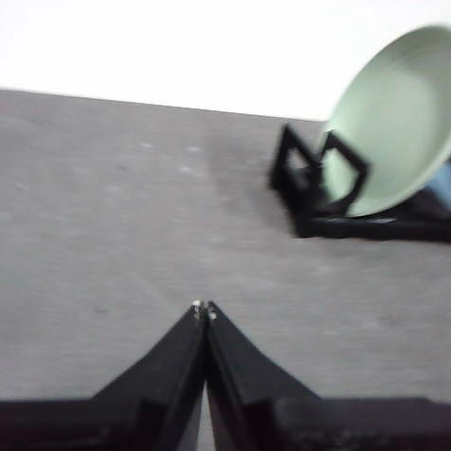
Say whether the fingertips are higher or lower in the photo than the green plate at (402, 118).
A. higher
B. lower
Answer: B
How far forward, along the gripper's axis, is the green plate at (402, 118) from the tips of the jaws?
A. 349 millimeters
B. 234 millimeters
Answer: A
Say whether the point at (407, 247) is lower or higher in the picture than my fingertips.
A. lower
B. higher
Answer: B
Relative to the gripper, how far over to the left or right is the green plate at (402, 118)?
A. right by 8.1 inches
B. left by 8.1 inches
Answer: A
